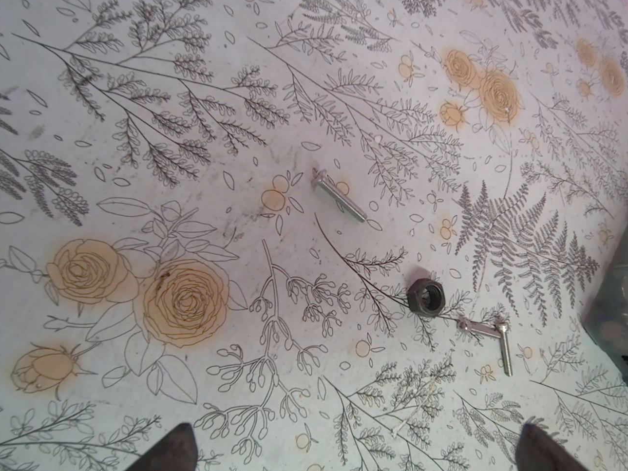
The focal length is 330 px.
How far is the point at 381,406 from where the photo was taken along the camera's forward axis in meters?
0.183

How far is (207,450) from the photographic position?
0.521 ft

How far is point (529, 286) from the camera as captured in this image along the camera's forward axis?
8.89 inches

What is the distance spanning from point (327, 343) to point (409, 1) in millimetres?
231

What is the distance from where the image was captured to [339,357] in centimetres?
18.1

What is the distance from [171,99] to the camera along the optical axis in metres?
0.182

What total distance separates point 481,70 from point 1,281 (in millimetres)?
308

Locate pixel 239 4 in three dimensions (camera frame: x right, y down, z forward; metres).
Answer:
(-0.040, -0.123, 0.200)

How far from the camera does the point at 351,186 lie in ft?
0.658

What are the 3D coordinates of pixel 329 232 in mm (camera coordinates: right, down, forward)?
(10, -1, 192)

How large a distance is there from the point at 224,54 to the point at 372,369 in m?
0.185

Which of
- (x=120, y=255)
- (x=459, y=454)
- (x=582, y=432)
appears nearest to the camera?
(x=120, y=255)

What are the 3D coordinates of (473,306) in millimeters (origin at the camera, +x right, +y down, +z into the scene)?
(110, 46, 210)

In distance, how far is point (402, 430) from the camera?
183mm

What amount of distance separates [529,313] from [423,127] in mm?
150

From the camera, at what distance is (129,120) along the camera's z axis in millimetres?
175

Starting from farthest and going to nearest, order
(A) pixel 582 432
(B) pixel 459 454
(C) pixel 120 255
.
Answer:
(A) pixel 582 432
(B) pixel 459 454
(C) pixel 120 255

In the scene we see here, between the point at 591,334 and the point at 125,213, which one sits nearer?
the point at 125,213

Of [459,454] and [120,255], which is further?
[459,454]

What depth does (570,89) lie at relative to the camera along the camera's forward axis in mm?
276

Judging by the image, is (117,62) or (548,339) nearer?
(117,62)

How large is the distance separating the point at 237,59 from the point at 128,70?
53mm

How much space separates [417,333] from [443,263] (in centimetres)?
4.7
